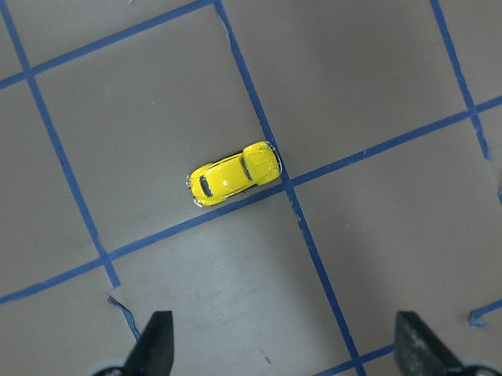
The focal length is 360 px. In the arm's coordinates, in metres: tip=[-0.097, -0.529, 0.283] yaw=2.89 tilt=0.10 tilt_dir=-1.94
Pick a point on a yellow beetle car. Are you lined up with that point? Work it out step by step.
Yellow beetle car: at (255, 166)
Spot straight below the gripper: (262, 232)
Gap right in the image ≈ -0.008 m
Gap up in the image ≈ 0.080 m
Image right, in the arm's axes = (cos(yaw), sin(yaw)) = (cos(2.89), sin(2.89)) = (-0.969, 0.249)
Image up, in the arm's axes = (-sin(yaw), cos(yaw)) = (-0.249, -0.969)
Move = gap right × image right + gap up × image up = -0.008 × (-0.969, 0.249) + 0.080 × (-0.249, -0.969) = (-0.012, -0.080) m
Goal = tip + move = (-0.097, -0.529) + (-0.012, -0.080) = (-0.109, -0.609) m
Distance to move = √((-0.012)² + (-0.080)²) = 0.081 m
Lined up (within 0.02 m)? 0.081 ≥ 0.02, so no
